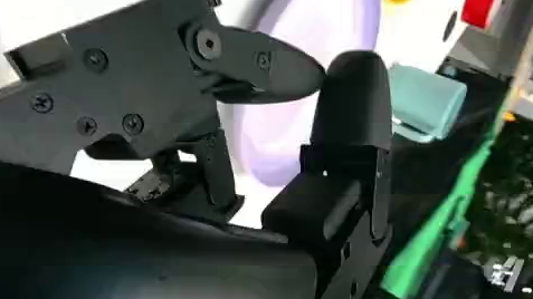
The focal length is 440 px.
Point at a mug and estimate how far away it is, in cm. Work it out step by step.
Position in the image: (427, 108)
Opposite edges: (409, 139), (429, 73)
Size in pixels = sqrt((429 - 409)^2 + (139 - 73)^2) = 69 px
Real size ≈ 9.0 cm
Distance = focal length * real size / size in pixels = 440 * 9.0 / 69 = 57.4 cm
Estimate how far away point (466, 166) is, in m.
1.09
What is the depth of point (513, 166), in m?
3.74
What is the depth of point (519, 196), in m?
3.80
